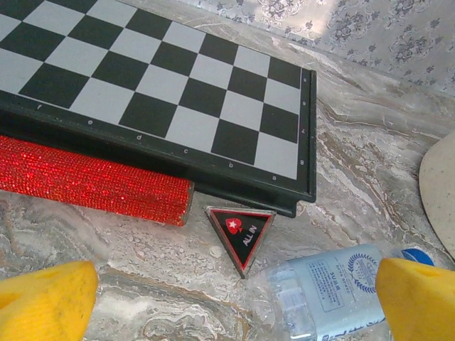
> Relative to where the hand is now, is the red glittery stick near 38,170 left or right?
Pretty sure it's left.
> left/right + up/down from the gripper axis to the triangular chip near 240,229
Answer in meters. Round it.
You'd move 0.01 meters right and 0.08 meters down.
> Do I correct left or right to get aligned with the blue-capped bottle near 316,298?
The answer is right.
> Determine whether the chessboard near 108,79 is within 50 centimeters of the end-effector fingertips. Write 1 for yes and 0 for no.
1
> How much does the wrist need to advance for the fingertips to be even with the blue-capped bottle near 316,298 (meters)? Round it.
Something like 0.06 meters.
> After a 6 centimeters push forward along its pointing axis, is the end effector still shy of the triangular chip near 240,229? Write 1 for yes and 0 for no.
1
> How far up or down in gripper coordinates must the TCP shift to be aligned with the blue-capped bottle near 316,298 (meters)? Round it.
You'd move 0.08 meters down.
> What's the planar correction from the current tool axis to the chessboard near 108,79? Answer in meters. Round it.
It's 0.11 meters left and 0.04 meters up in the gripper's frame.
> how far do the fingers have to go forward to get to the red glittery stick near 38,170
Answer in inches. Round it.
4 inches ahead.
